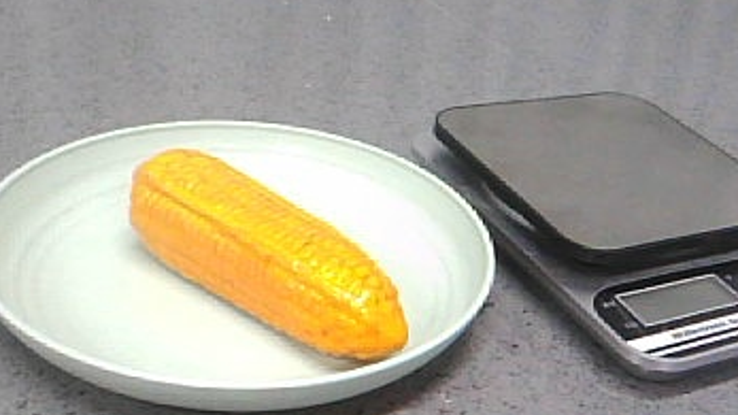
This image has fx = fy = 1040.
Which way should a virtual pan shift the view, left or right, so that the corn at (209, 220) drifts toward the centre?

Left

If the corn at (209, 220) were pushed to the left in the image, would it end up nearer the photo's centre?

No

